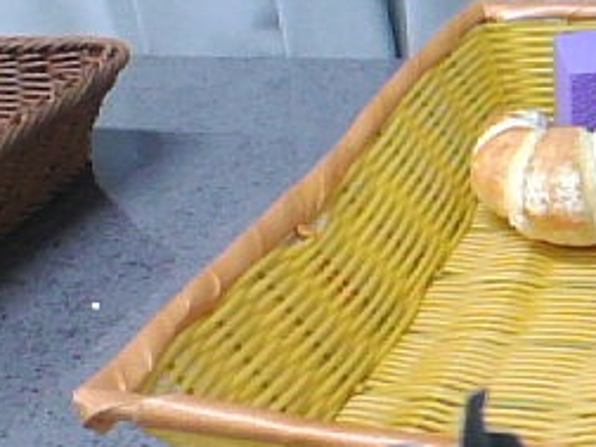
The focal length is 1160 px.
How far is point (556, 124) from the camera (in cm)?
56.4
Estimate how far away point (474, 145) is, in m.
0.586
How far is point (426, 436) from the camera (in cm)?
32.9
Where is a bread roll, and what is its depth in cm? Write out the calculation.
Location: (568, 185)
Opposite edges: (575, 245), (577, 126)
Size in the image = sqrt((577 - 575)**2 + (245 - 126)**2) = 119 px
Physical size ~ 5.2 cm
Distance from the camera = focal length * physical size / size in the image = 1160 * 5.2 / 119 = 50.7 cm
